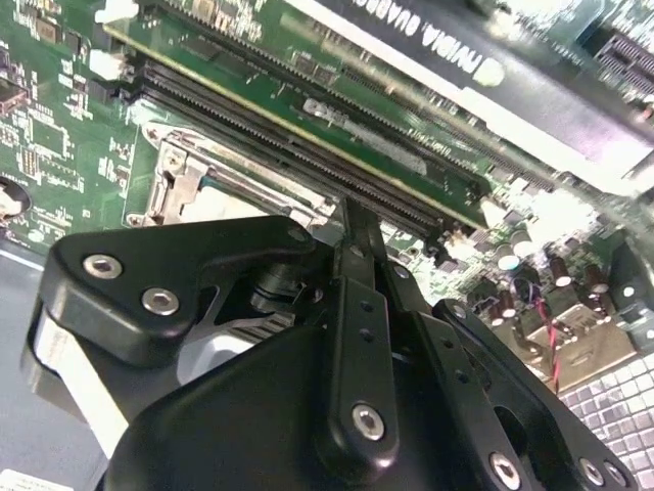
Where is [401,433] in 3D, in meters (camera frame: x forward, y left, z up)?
(0.074, -0.014, -0.035)

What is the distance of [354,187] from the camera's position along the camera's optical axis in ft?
0.56

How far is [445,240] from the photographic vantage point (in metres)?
0.17

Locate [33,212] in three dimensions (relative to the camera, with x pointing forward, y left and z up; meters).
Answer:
(0.217, 0.159, 0.016)

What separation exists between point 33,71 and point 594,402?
33.1 centimetres

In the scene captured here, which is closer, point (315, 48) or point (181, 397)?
point (181, 397)

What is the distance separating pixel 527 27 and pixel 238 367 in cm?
13.0

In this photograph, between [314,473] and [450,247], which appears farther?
[450,247]

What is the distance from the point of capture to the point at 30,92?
17.0cm

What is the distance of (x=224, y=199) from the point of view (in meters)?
0.18

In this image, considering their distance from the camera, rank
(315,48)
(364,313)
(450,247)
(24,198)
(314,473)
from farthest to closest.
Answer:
(24,198) → (450,247) → (315,48) → (364,313) → (314,473)

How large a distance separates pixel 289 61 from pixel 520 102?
9.5 centimetres

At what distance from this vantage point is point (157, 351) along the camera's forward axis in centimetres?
7.0

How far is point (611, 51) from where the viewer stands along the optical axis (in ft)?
0.40

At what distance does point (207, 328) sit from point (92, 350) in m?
0.03

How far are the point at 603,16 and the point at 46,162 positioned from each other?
23.1cm

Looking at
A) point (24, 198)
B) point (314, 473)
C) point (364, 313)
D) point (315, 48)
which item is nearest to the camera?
point (314, 473)

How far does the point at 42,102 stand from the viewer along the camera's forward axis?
0.17 meters

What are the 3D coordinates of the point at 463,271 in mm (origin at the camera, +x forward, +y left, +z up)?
(194, -66, -14)

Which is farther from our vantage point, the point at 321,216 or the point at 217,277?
the point at 321,216

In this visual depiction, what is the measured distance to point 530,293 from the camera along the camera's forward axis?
0.17 m

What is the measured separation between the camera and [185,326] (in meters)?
0.07

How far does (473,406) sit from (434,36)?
0.07 meters
